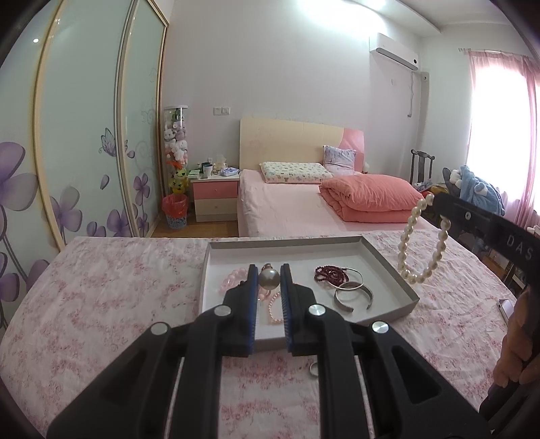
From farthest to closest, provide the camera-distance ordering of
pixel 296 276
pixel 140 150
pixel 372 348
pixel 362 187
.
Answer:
1. pixel 140 150
2. pixel 362 187
3. pixel 296 276
4. pixel 372 348

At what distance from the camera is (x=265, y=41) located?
1611 millimetres

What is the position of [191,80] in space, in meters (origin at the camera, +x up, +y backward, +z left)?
(1.448, -1.688, 0.810)

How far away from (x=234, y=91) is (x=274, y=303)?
2.154 meters

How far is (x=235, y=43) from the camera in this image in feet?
5.169

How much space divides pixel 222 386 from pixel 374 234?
0.490 meters

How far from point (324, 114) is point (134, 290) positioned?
2408mm

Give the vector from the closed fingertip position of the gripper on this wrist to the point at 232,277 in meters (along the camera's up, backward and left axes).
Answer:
(-0.057, -0.190, 0.058)

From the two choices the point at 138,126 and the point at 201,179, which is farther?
the point at 201,179

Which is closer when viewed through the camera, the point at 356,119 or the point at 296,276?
the point at 296,276

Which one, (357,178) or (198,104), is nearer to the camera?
(357,178)

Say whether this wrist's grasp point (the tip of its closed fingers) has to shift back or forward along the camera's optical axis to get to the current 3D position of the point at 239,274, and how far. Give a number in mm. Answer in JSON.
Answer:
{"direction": "forward", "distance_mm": 202}

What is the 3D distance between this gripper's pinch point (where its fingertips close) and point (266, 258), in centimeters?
25.7

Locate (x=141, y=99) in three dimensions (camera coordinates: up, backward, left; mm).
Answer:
(1037, -1303, 1098)

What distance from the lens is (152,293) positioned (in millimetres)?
280

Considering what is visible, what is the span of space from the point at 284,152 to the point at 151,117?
143.5 centimetres

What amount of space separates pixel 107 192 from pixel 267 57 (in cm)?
197.8

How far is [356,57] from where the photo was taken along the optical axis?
1792mm

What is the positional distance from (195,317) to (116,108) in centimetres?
147.4

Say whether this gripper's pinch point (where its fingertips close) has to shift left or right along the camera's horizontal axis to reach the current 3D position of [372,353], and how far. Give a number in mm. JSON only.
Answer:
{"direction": "right", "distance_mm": 36}

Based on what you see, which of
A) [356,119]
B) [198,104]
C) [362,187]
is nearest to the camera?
[362,187]

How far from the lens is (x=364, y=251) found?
0.406 meters

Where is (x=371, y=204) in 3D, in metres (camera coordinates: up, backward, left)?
(0.095, -1.165, -0.625)

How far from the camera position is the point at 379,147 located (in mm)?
2380

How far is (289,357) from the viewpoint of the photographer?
210mm

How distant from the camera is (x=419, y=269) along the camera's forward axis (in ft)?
1.193

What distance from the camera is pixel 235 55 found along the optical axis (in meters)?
1.643
